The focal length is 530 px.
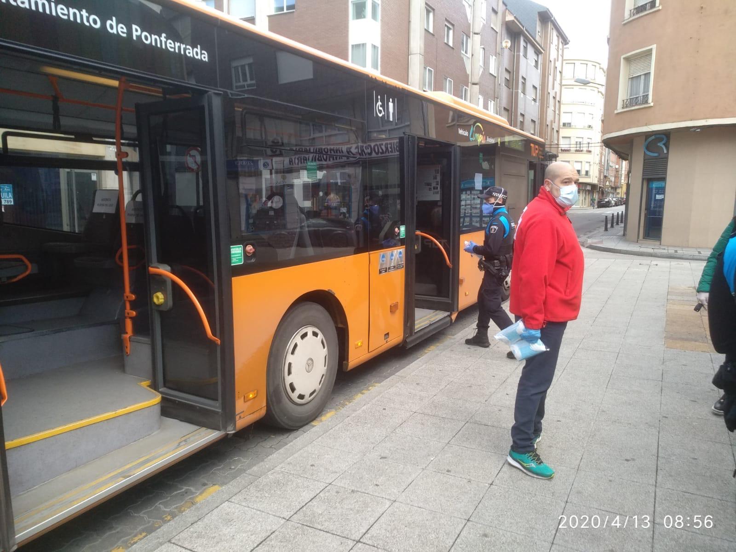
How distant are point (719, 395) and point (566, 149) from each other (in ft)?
226

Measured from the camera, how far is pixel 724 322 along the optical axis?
10.2 feet

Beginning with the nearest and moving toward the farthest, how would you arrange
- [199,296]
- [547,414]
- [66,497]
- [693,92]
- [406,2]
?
1. [66,497]
2. [199,296]
3. [547,414]
4. [693,92]
5. [406,2]

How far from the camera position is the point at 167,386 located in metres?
3.95

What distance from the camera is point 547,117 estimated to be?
50.8m

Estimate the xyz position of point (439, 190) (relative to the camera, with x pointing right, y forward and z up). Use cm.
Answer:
(98, 729, 117)

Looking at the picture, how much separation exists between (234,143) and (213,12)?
795 millimetres

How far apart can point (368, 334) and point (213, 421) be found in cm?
204

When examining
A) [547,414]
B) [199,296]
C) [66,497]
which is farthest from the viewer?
[547,414]

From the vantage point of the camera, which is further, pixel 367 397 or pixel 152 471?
pixel 367 397

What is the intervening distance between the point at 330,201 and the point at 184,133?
57.4 inches

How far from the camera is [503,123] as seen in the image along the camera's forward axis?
9445mm

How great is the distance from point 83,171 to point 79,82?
2157 millimetres

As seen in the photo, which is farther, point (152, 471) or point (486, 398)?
point (486, 398)

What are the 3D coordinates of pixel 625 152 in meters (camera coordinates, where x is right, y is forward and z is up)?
(12.12, 25.14, 5.83)

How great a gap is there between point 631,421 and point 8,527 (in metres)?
4.33

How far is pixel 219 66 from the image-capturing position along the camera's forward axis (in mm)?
3389

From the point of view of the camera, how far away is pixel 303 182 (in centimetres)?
432

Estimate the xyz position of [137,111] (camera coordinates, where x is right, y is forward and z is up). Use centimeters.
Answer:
(-162, 375, 116)

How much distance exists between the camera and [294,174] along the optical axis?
4207mm

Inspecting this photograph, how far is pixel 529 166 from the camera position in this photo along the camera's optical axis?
10164 millimetres

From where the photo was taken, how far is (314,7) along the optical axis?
884 inches

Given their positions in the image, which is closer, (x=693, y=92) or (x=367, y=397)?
(x=367, y=397)
